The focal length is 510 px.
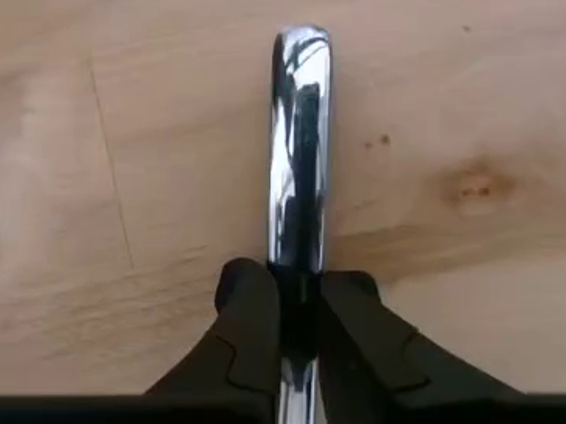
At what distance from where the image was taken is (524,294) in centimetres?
9.0

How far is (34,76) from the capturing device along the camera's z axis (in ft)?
0.291

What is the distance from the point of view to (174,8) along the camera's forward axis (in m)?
0.086

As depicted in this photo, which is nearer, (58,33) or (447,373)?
(447,373)

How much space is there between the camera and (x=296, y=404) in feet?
0.301

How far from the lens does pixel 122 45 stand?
8.7 cm

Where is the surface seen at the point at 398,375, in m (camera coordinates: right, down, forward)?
(0.014, 0.020, 0.064)

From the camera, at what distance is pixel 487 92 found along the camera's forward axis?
85 mm

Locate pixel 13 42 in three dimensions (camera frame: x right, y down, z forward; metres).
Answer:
(-0.050, -0.031, 0.088)

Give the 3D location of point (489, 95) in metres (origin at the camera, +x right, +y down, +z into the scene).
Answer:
(0.034, -0.019, 0.085)

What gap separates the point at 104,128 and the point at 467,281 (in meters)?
0.070

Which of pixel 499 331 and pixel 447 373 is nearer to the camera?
pixel 447 373

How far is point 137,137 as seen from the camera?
89 millimetres

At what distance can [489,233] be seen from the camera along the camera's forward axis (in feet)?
0.291

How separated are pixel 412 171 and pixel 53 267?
6.9 cm

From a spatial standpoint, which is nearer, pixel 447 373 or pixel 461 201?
pixel 447 373

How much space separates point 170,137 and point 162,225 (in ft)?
0.053

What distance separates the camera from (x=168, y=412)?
0.113 feet

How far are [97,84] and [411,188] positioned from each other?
0.059 meters

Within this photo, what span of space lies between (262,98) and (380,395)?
0.169 ft

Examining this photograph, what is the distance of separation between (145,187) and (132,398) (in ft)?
0.197
